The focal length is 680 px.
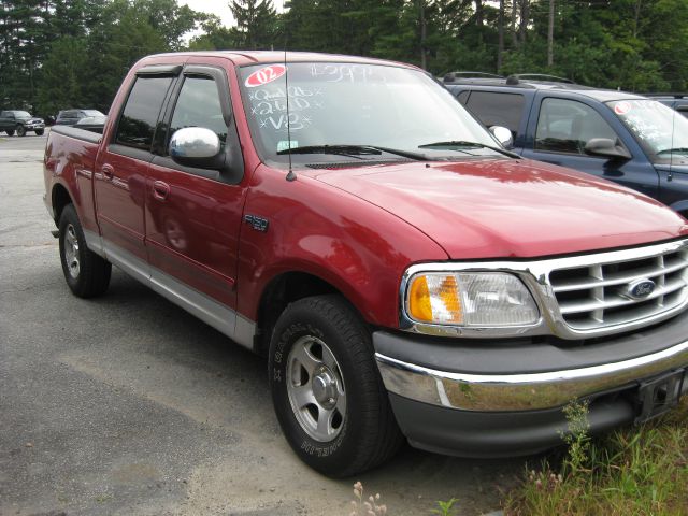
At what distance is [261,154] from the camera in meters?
3.40

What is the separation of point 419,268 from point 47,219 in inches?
346

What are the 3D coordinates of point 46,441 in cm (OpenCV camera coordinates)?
(-148, 91, 339)

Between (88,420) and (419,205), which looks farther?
(88,420)

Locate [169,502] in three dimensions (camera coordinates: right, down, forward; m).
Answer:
(-0.74, 1.03, 2.87)

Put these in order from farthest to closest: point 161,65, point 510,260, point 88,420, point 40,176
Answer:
point 40,176
point 161,65
point 88,420
point 510,260

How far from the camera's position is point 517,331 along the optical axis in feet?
8.02

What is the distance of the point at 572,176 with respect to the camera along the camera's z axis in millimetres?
3523

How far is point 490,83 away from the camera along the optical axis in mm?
7379

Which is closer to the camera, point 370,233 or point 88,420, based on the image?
point 370,233

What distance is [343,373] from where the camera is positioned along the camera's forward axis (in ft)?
8.93

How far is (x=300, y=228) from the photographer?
2.96m

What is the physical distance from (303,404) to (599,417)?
1.28m

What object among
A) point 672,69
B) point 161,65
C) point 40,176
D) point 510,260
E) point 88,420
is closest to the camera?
point 510,260

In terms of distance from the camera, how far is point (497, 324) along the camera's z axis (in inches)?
96.3

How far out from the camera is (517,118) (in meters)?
6.78

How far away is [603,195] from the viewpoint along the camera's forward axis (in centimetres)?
316

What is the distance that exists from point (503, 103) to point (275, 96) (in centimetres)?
393

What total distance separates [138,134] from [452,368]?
304 centimetres

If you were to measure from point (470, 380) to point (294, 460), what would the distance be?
120 centimetres

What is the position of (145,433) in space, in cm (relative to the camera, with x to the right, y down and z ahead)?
(-101, 89, 347)

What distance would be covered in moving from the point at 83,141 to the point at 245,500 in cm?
354

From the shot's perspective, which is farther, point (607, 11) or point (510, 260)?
point (607, 11)
